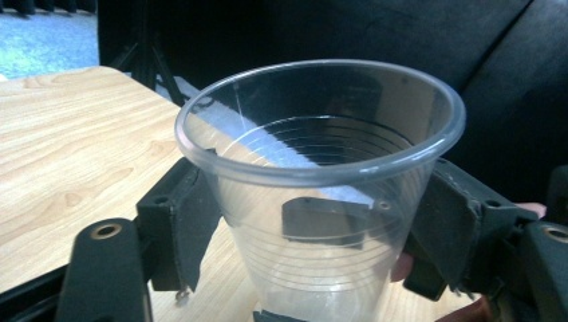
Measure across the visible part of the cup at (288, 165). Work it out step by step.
Actual size: about 6.9 cm
Edges: (180, 115), (410, 222)
Apparent size = sqrt((410 - 180)^2 + (222 - 115)^2) = 254 px
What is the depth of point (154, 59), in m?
1.250
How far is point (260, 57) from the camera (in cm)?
118.5
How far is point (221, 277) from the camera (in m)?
0.229
